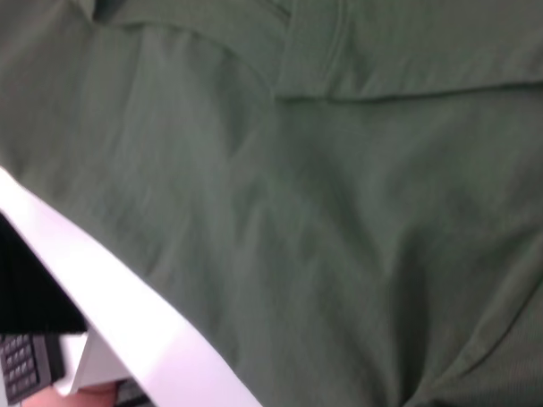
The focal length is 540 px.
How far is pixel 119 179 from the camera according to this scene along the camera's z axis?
328 mm

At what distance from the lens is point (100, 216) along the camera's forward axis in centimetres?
32.7

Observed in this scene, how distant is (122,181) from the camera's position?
0.33 metres

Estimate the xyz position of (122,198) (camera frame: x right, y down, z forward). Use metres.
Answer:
(-0.089, -0.003, 0.324)

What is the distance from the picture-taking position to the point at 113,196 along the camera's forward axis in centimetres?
32.6

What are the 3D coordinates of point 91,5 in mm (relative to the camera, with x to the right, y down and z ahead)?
(-117, -129, 357)

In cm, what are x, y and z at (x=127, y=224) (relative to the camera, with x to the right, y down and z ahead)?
(-8.3, 1.2, 31.5)

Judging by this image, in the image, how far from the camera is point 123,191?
12.76 inches

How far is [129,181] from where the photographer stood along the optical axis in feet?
1.06

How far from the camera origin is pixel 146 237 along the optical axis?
1.008 feet

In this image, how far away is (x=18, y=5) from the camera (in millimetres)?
434

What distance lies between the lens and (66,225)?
36.6 centimetres
